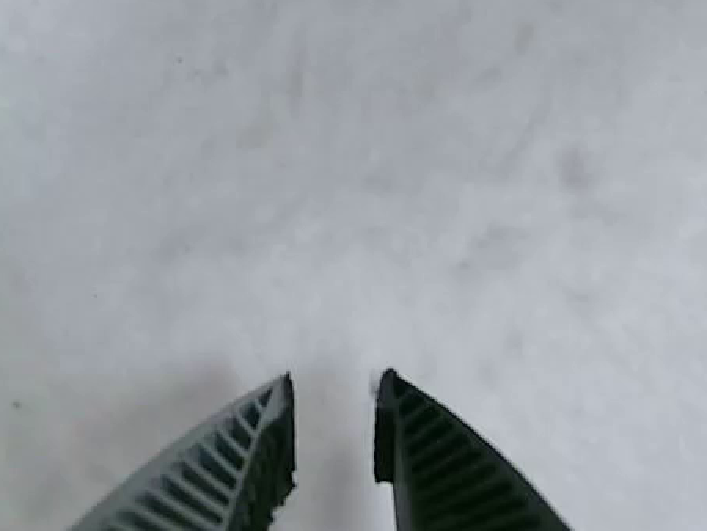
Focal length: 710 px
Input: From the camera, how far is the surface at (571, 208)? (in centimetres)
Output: That's 13.9 centimetres.
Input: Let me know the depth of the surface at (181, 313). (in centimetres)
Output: I'd estimate 14.4 centimetres.
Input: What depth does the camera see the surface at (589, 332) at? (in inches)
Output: Roughly 5.4 inches from the viewpoint.
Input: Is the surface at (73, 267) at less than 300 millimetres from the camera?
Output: Yes
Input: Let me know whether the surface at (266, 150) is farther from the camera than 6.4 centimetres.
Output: Yes
